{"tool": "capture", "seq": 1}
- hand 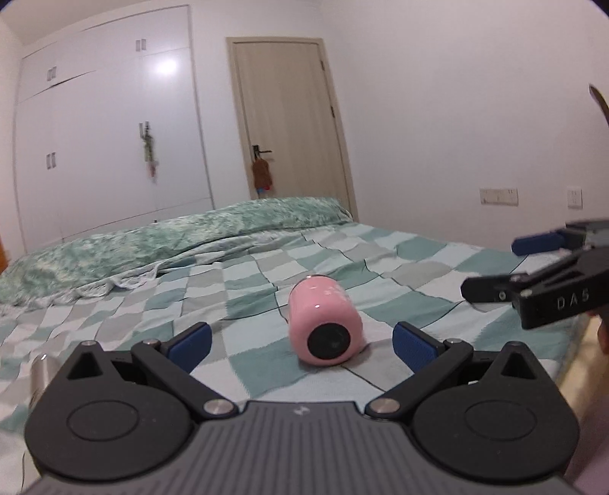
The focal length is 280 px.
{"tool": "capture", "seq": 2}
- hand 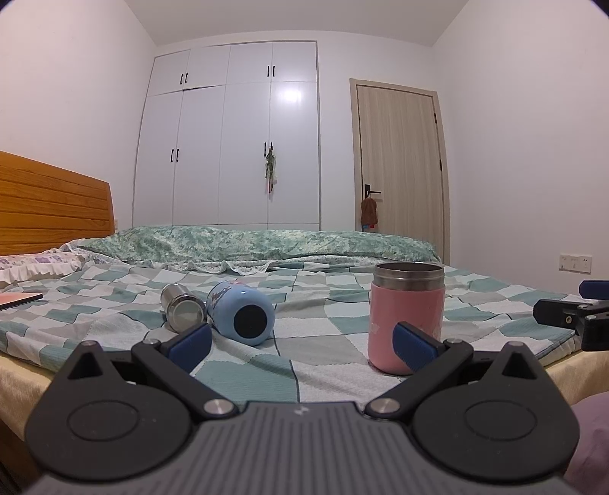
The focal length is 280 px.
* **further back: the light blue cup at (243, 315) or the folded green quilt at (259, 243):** The folded green quilt.
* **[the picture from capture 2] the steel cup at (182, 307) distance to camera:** 39 centimetres.
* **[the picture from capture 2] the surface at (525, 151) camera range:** 140 centimetres.
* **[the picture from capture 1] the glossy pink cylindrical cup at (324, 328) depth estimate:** 28 centimetres.
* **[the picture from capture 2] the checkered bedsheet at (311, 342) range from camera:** 38 centimetres.
